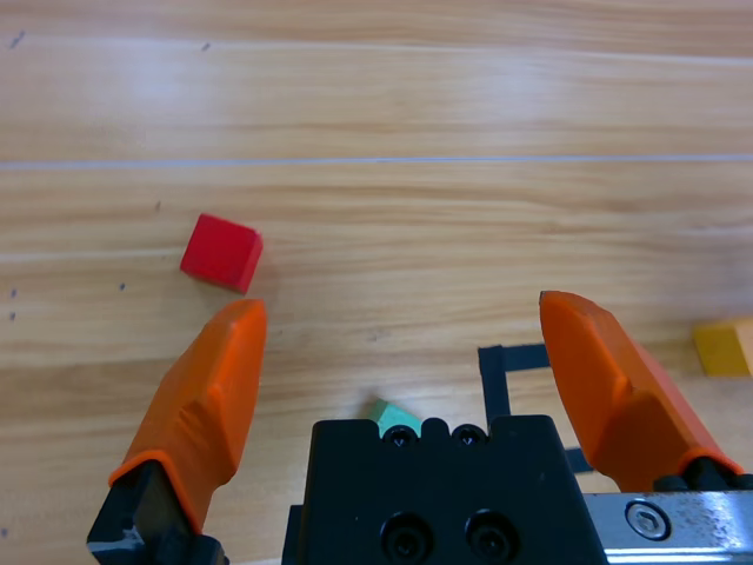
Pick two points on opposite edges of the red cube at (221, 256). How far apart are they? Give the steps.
True size: about 4.2 cm
Endpoints: (212, 284), (233, 222)
Size in the image = sqrt((233 - 212)^2 + (284 - 222)^2) = 65 px
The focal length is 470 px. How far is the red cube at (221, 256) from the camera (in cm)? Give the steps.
Distance = focal length * true size / size in the image = 470 * 4.2 / 65 = 30.4 cm
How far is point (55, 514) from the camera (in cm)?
29.4
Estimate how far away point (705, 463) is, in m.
0.08
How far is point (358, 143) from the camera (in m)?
0.36
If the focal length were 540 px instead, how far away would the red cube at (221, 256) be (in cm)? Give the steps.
Distance = focal length * true size / size in the image = 540 * 4.2 / 65 = 34.9 cm
